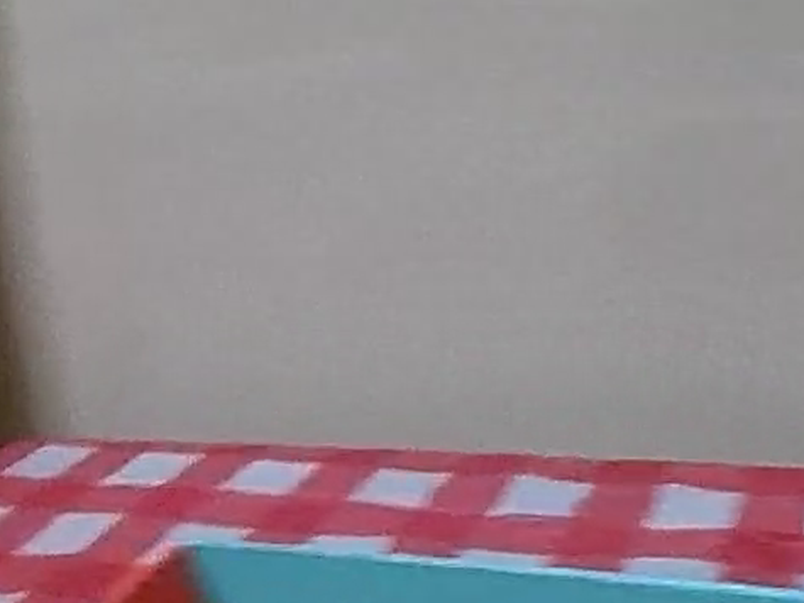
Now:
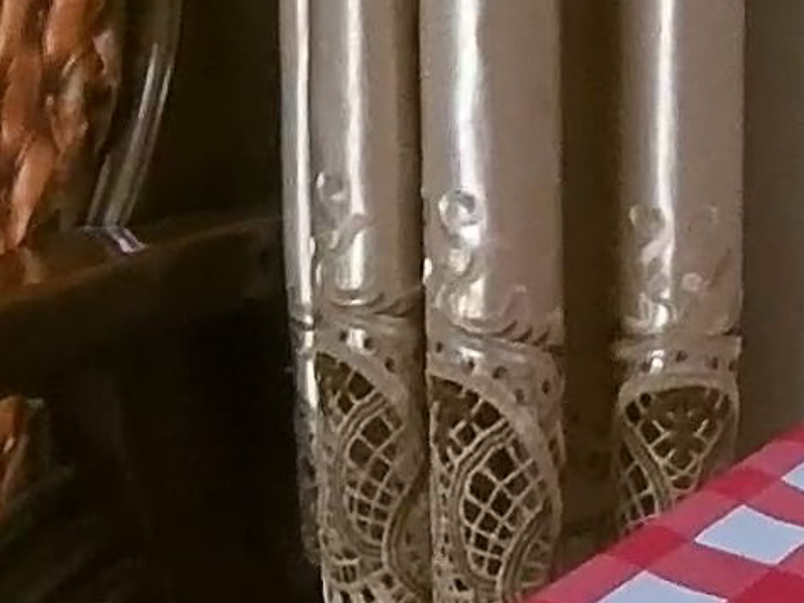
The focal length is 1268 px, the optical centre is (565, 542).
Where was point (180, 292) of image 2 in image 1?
out of view
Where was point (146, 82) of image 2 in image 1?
out of view
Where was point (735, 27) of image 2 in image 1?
out of view
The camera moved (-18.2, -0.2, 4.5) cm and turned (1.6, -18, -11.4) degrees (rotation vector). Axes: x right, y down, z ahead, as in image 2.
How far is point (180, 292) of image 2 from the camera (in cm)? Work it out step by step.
Match in image 1: out of view, so can't triangulate
Depth ≈ 58.4 cm
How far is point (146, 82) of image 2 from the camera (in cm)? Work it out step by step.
Match in image 1: out of view, so can't triangulate
Depth ≈ 60.0 cm
